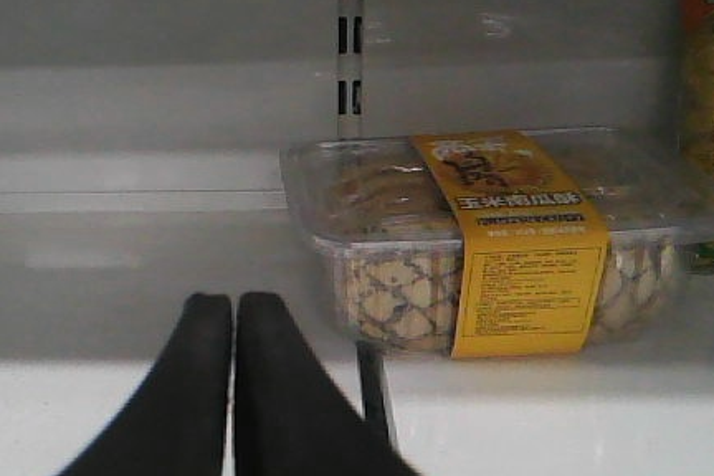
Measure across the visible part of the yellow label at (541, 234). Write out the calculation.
True span ≈ 7.3 cm
Edges: (465, 249), (603, 223)
Span in pixels = √((603 - 465)² + (249 - 223)²) = 140 px
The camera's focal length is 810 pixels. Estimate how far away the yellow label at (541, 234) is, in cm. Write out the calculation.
Depth = focal length × true span / span in pixels = 810 × 7.3 / 140 = 42.2 cm
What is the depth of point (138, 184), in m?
0.671
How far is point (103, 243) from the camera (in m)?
0.634
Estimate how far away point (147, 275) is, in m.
0.585
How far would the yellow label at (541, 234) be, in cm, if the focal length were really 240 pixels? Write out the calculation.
Depth = focal length × true span / span in pixels = 240 × 7.3 / 140 = 12.5 cm
